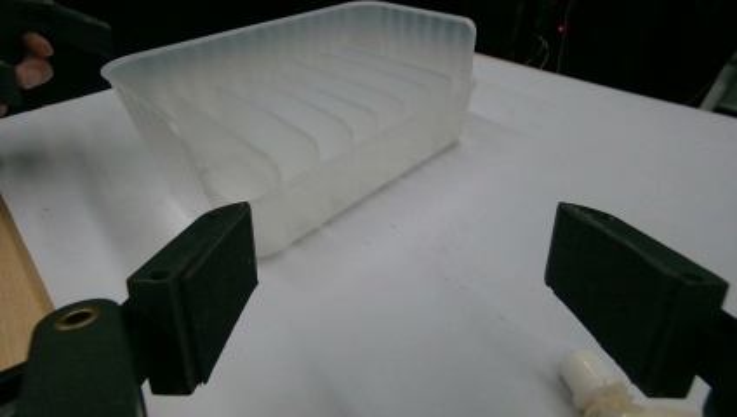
Question: Distance from camera: which is greater, the surface at (645, 322) or the surface at (197, 77)?
Answer: surface at (197, 77)

Question: How far away does the surface at (165, 400) sit from the point where this was shot, in cm? Just the number.
Answer: 16.4

Question: Checking: how far is the surface at (284, 72) from my camera right now, in cm? Just the number.
Answer: 31.3

